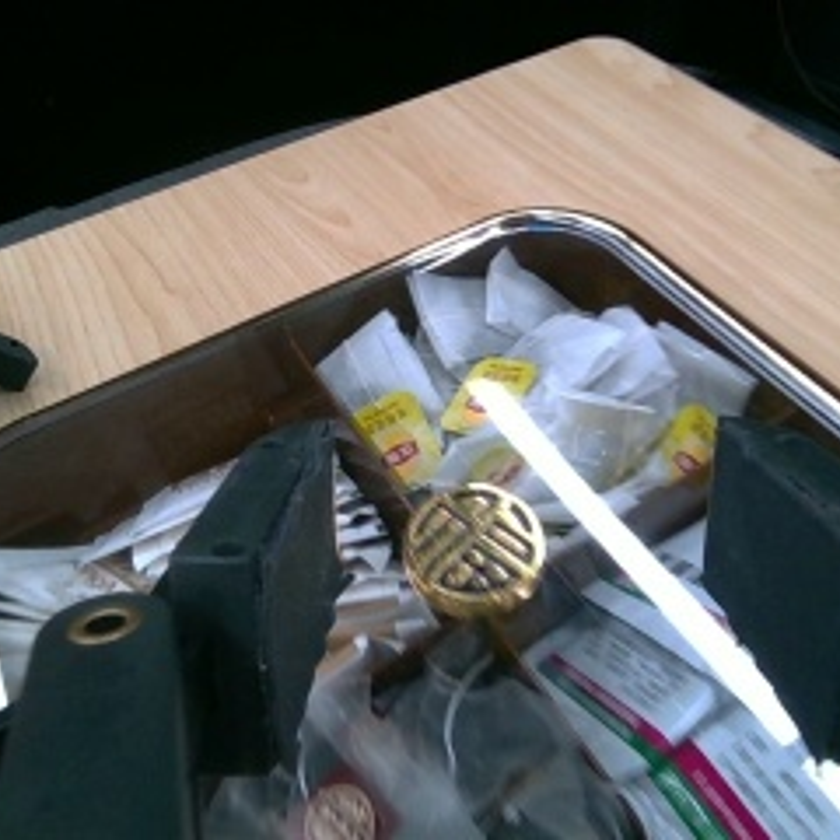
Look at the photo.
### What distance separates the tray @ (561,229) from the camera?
about 29.2 cm

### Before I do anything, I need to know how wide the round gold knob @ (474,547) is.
about 3.3 cm

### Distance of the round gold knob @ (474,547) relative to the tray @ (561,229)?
about 15.7 cm

